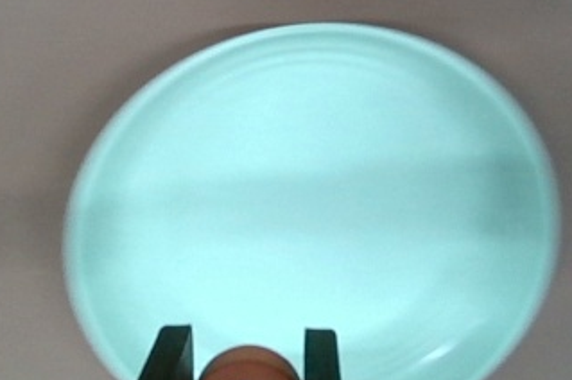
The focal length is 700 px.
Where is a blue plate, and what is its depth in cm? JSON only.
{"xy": [334, 176], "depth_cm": 29.5}
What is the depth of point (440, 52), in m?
0.255
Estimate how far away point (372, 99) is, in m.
0.284
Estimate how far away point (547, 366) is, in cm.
34.5
